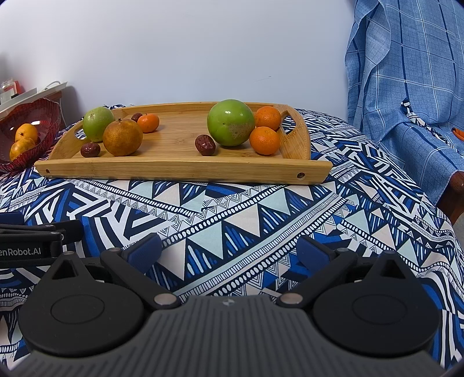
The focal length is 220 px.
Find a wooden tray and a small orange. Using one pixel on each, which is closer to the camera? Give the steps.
Wooden tray: at (287, 165), depth ≈ 19.9 cm
Small orange: at (264, 141), depth ≈ 23.7 cm
Compare the depths: 19.9 < 23.7
Closer: wooden tray
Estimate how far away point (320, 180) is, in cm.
20.8
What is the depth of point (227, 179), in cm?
21.4
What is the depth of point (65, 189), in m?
0.213
